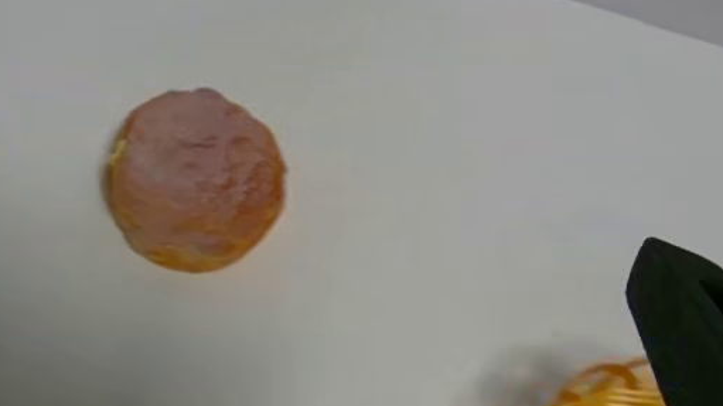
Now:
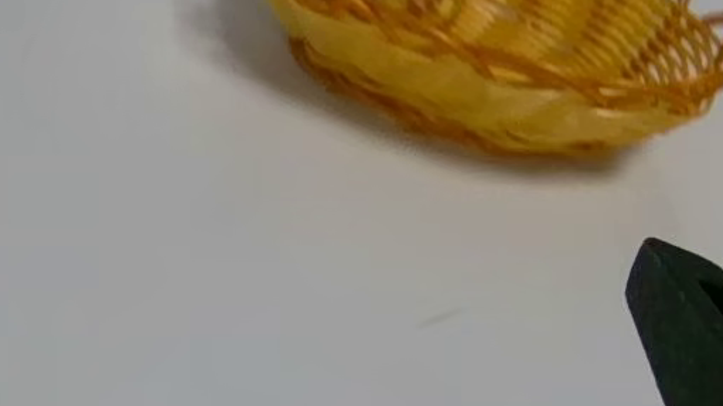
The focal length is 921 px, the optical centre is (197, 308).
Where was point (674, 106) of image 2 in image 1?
out of view
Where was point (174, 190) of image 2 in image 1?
out of view
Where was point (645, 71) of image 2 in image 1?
out of view
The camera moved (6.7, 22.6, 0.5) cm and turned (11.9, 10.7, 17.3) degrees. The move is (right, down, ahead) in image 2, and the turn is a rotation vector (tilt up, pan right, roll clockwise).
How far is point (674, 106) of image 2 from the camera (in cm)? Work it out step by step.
Match in image 1: out of view, so can't triangulate
Depth by eye ≈ 28.8 cm
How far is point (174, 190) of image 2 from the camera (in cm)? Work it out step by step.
Match in image 1: out of view, so can't triangulate
Depth by eye ≈ 30.7 cm
